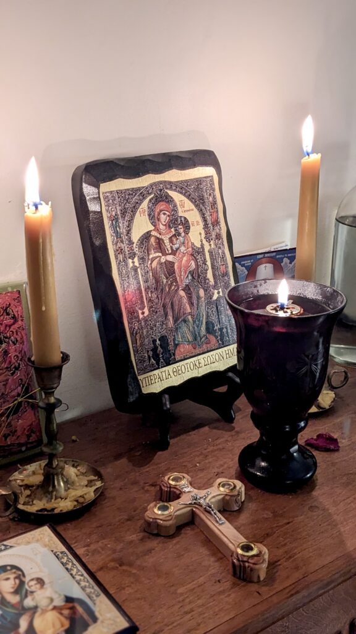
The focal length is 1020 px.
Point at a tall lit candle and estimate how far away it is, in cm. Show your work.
Pixel: (40, 272)
Endpoints: (32, 156), (47, 366)
Size in the image = √((47 − 32)² + (366 − 156)²) = 211 px
True size ≈ 14.8 cm
Distance from the camera = focal length × true size ÷ size in the image = 1020 × 14.8 ÷ 211 = 71.5 cm
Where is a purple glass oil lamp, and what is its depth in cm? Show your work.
Pixel: (281, 373)
Endpoints: (275, 491), (288, 280)
Size in the image = √((288 − 275)² + (491 − 280)²) = 211 px
True size ≈ 15.9 cm
Distance from the camera = focal length × true size ÷ size in the image = 1020 × 15.9 ÷ 211 = 76.9 cm
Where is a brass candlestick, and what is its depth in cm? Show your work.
Pixel: (55, 471)
Endpoints: (52, 521), (60, 353)
Size in the image = √((60 − 52)² + (521 − 353)²) = 168 px
True size ≈ 12.6 cm
Distance from the camera = focal length × true size ÷ size in the image = 1020 × 12.6 ÷ 168 = 76.5 cm
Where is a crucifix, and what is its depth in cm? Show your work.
Pixel: (207, 520)
Endpoints: (159, 485), (266, 563)
Size in the image = √((266 − 159)² + (563 − 485)²) = 132 px
True size ≈ 9.6 cm
Distance from the camera = focal length × true size ÷ size in the image = 1020 × 9.6 ÷ 132 = 74.2 cm
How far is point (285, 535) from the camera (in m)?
0.74
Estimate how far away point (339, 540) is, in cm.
73.5
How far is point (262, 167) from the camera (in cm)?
99.0
